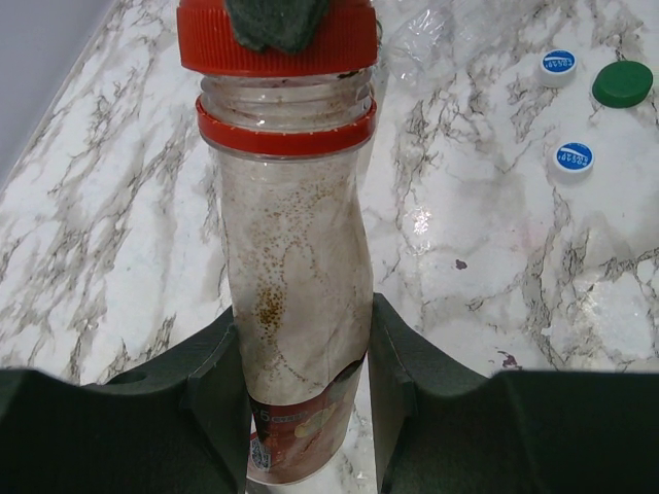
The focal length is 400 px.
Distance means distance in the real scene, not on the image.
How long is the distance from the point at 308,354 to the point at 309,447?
4.3 centimetres

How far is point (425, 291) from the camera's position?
0.318 metres

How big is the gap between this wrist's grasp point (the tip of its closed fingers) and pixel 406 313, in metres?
0.181

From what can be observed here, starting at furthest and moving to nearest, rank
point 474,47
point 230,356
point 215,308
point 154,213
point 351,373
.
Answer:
point 154,213 → point 474,47 → point 215,308 → point 351,373 → point 230,356

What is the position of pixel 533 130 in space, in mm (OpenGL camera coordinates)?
(173, 105, -344)

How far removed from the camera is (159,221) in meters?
0.421

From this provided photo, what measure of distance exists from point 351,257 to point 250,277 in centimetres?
2.7

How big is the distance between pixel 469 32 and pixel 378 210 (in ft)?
0.699

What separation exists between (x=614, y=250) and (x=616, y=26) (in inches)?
8.62

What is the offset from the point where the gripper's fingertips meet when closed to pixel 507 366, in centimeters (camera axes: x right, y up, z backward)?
(12.9, -6.2, -13.3)

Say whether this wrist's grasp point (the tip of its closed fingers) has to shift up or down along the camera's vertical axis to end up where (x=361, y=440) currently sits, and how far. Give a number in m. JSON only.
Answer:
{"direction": "down", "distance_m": 0.118}

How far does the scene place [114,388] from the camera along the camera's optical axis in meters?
0.064

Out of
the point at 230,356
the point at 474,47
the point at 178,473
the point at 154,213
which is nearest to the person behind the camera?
the point at 178,473

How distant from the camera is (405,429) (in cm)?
6.1

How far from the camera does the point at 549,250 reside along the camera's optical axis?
30.4 cm

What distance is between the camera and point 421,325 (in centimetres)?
30.9

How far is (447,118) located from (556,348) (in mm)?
217

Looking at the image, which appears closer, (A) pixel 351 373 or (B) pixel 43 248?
(A) pixel 351 373

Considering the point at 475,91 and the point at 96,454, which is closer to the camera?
the point at 96,454

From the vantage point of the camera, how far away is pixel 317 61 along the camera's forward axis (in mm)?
71

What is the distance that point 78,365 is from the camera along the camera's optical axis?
0.381m

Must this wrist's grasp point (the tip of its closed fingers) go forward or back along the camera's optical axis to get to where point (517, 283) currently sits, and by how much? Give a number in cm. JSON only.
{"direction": "forward", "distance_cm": 15.2}

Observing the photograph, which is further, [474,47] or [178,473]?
[474,47]

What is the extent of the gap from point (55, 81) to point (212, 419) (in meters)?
0.680

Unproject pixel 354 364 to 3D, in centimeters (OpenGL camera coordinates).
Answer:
(0.7, -3.5, -12.6)

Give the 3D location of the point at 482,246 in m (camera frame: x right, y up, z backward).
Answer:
(0.118, 0.004, -0.319)

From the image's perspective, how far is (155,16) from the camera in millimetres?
566
